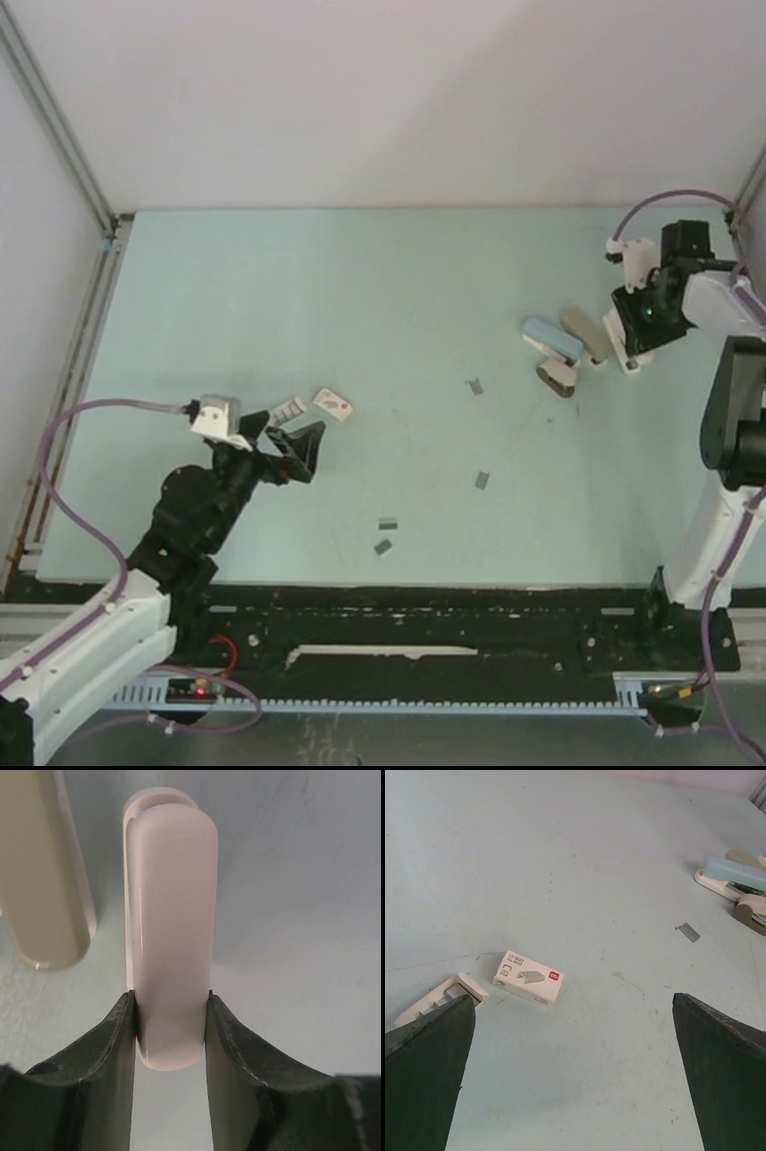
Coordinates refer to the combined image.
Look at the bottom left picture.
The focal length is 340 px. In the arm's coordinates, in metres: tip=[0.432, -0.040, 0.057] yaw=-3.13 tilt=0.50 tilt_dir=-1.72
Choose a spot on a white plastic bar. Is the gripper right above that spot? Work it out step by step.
White plastic bar: pixel (170, 889)
Going straight down, the gripper lands at: (172, 999)
Gap right in the image ≈ -0.002 m
Gap up in the image ≈ 0.051 m
Image right, in the arm's axes = (cos(yaw), sin(yaw)) = (cos(-3.13), sin(-3.13)) = (-1.000, -0.012)
Image up, in the arm's axes = (-sin(yaw), cos(yaw)) = (0.012, -1.000)
Move = gap right × image right + gap up × image up = -0.002 × (-1.000, -0.012) + 0.051 × (0.012, -1.000) = (0.003, -0.051) m
New position = tip + move = (0.432, -0.040) + (0.003, -0.051) = (0.435, -0.091) m
Distance to move = √(0.003² + (-0.051)²) = 0.051 m
Lined up (within 0.02 m)? 0.051 ≥ 0.02, so no
